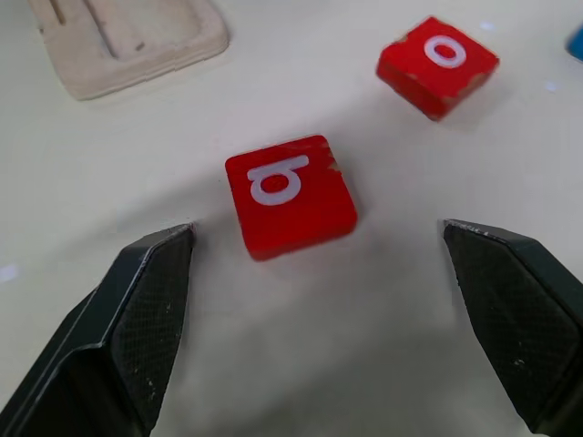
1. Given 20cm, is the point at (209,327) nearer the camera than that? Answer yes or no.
yes
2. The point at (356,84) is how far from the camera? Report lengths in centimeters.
13.1cm from the camera.
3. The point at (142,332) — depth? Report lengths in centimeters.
6.6cm, roughly.
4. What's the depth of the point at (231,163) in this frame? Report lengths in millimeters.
Roughly 106mm from the viewpoint.
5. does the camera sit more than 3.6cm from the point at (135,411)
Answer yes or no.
yes
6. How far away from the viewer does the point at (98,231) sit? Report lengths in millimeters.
Approximately 106mm.
